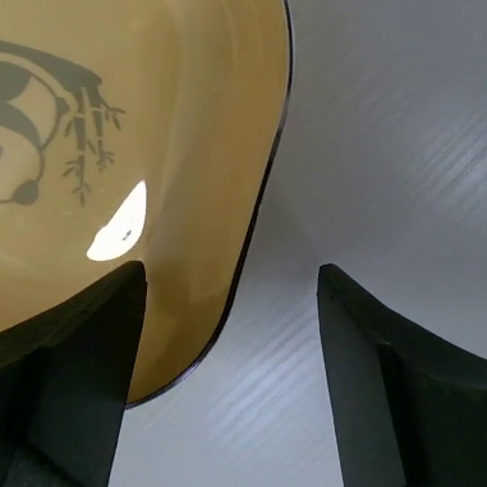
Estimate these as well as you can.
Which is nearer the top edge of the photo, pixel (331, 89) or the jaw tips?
Pixel (331, 89) is nearer the top of the photo than the jaw tips.
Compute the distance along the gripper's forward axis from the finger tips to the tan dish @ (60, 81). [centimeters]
The forward distance from the fingertips along the approach axis to the tan dish @ (60, 81) is 3.8 cm.
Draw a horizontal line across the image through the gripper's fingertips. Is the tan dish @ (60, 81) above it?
Yes.
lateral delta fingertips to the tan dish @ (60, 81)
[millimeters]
Lining my fingers up with the tan dish @ (60, 81) takes a sideways move of 48 mm to the left.
